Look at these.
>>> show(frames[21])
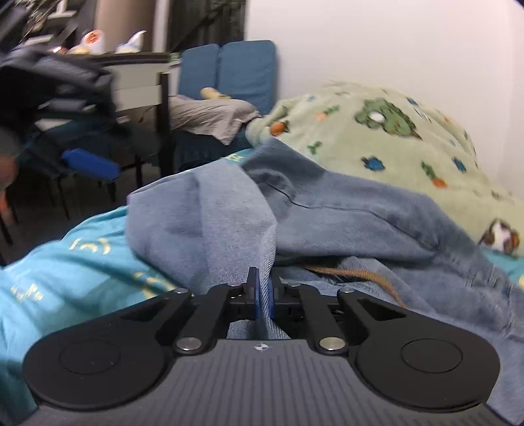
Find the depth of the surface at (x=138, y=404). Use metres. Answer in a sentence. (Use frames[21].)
The depth is 0.033 meters.
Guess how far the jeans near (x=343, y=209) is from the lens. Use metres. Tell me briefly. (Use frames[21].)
Approximately 0.281 meters.
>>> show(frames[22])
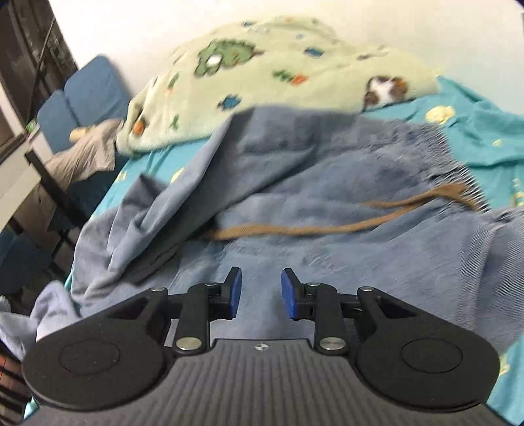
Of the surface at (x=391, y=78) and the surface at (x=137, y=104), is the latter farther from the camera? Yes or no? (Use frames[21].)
No
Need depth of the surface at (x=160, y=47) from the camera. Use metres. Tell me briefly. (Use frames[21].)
Estimated at 1.533 meters.
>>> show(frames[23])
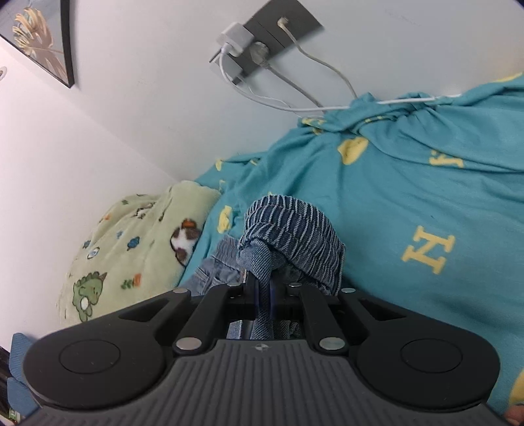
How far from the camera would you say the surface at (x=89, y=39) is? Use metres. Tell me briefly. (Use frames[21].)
0.564 meters.
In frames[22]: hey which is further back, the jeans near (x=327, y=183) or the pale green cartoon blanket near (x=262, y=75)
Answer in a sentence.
The pale green cartoon blanket is more distant.
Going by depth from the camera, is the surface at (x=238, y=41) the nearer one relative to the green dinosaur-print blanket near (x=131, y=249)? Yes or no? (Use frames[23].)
Yes
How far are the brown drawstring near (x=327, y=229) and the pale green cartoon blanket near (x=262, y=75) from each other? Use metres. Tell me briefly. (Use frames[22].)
Close to 0.444 meters.
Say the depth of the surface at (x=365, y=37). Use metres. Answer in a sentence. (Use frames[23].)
It's about 0.257 meters away.
